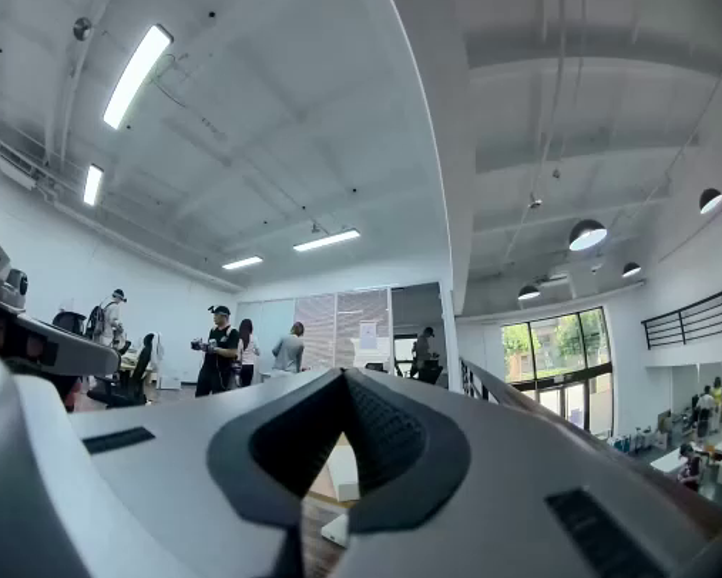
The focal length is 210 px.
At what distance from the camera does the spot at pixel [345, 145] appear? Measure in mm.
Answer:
2441 millimetres
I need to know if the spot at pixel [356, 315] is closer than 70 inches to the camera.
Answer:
No
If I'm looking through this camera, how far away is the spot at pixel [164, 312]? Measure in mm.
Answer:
3754 millimetres
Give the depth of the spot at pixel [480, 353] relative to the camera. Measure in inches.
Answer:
212.7 inches
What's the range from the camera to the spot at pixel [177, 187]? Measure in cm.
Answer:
278.0 centimetres
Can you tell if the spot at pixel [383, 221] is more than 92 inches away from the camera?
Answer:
Yes
